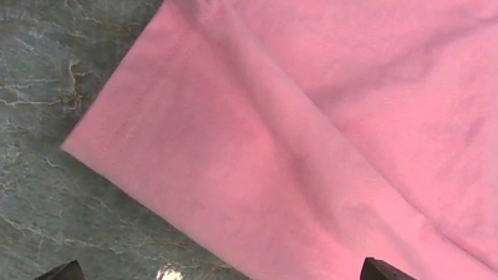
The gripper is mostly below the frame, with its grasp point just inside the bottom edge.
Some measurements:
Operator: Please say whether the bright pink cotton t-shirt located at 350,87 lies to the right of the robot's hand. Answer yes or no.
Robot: yes
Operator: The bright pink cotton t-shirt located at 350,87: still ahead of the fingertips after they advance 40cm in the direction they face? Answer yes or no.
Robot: no
